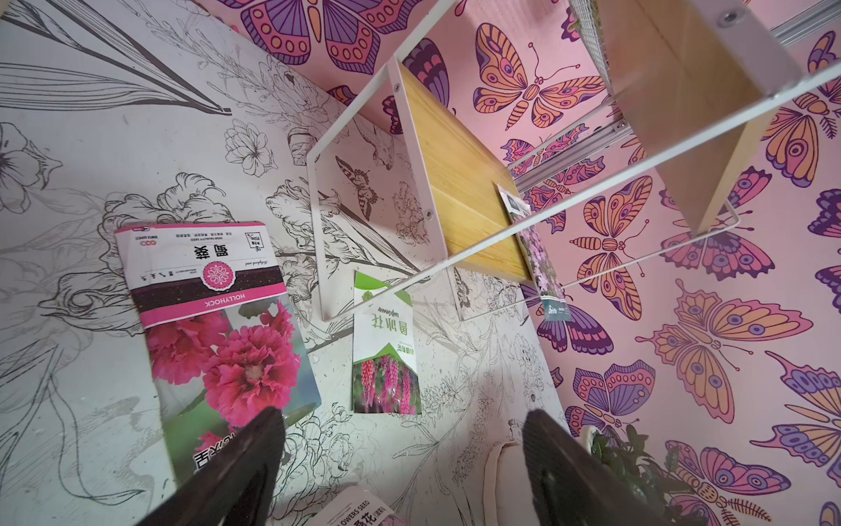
> Identify whether the seed bag near column 536, row 255 is left or right of the gripper in the image.
(A) left
(B) right
(B) right
> Suppose you drive the end effector forward by 360 millimeters. Would you still come up short of the seed bag near column 536, row 255?
(A) Yes
(B) No
(B) No
